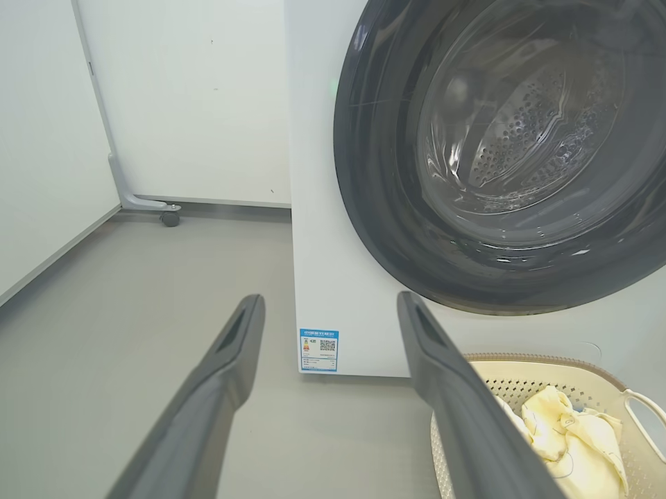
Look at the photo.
Given pixel (660,273) and the door at (381,208), return the one farther from the camera.
Pixel (660,273)
Quick sanity check: pixel (365,327) more than 0.35 metres out from the camera? True or false?
True
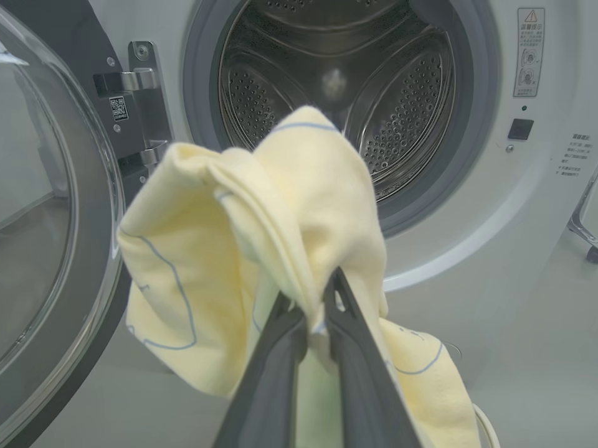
Given pixel (98,33) and pixel (195,34), return the one farther from the camera.
Pixel (195,34)
Quick sanity check: pixel (527,199) more than 0.14 metres out from the camera? True or false?
True
